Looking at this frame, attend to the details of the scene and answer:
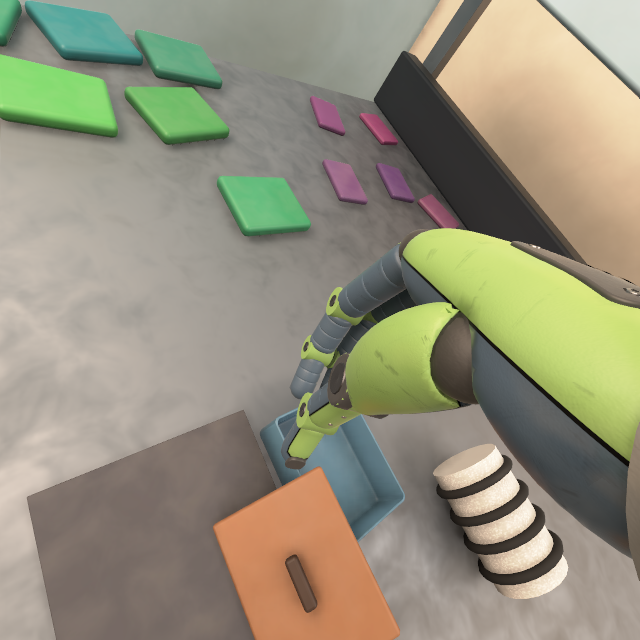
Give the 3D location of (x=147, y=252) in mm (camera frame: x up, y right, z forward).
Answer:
(98, -251, 497)

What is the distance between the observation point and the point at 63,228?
1.494 ft

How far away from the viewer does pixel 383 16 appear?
153.4 centimetres

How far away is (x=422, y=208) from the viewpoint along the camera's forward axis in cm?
97.1

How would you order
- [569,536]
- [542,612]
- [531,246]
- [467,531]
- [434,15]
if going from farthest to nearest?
[434,15]
[569,536]
[542,612]
[467,531]
[531,246]

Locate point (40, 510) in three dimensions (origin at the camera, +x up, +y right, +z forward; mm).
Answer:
(-174, -255, 311)

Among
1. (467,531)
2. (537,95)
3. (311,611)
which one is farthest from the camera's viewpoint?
(537,95)

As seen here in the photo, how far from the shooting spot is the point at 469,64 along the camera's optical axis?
1.551 meters

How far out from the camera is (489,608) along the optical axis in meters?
0.474

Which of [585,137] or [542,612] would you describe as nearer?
[542,612]

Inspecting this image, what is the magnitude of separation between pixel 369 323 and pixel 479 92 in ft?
6.034

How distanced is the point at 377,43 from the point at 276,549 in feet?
6.716

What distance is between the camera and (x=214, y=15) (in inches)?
48.90

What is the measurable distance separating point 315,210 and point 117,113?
0.395 meters

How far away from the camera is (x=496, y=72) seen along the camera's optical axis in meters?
1.476

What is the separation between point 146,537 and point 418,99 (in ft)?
4.164

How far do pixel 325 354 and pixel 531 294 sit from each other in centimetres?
12.8

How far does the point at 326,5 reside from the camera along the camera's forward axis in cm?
138.5

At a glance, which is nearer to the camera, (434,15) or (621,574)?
(621,574)

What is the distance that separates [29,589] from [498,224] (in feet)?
3.717

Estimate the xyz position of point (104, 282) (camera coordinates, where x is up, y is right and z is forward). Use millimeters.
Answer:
(49, -281, 446)

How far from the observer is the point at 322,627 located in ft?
1.098

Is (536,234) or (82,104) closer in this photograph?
(82,104)
